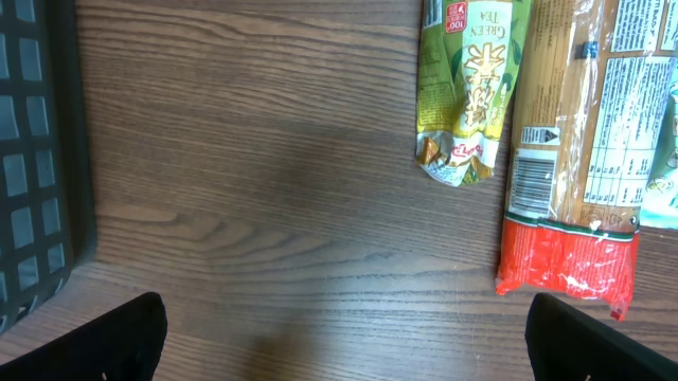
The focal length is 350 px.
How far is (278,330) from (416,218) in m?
0.161

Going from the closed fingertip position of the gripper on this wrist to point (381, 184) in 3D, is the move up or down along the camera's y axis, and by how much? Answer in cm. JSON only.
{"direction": "up", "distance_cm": 3.9}

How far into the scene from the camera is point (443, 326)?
11.22 inches

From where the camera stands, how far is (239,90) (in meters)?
0.262

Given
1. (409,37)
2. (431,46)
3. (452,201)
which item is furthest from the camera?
(452,201)

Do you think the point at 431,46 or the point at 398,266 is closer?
the point at 431,46

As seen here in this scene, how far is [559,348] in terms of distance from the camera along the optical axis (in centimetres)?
7.6

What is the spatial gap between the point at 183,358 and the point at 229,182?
187 millimetres

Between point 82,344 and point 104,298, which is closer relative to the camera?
point 82,344

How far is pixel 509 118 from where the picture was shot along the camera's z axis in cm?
23.8

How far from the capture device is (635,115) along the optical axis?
18.5 cm

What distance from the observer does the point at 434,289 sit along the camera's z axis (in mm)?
278

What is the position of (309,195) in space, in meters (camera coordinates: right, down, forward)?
(-0.024, 0.003, 0.274)

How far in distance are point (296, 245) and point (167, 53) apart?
0.180 m

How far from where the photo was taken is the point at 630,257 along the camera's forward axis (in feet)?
0.671

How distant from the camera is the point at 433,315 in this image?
28.4cm

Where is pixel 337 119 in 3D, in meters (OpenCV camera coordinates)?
(-0.002, -0.054, 0.257)

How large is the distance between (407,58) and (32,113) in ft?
0.833

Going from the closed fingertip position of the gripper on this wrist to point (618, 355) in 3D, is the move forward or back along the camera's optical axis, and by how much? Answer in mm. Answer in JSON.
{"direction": "back", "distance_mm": 33}

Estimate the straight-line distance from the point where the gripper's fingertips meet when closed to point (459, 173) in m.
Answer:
0.155

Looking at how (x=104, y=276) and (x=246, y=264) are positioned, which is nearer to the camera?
(x=246, y=264)

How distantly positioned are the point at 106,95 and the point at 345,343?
29.0 centimetres

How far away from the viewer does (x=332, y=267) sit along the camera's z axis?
286 mm

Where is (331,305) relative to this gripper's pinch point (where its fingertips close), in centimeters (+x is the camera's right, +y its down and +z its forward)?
(-0.7, 6.4, 20.0)

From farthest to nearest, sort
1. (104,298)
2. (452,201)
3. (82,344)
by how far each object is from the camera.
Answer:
(104,298) → (452,201) → (82,344)

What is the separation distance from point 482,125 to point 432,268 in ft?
0.408

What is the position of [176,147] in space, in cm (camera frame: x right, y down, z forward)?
(-13.4, -3.6, 28.0)
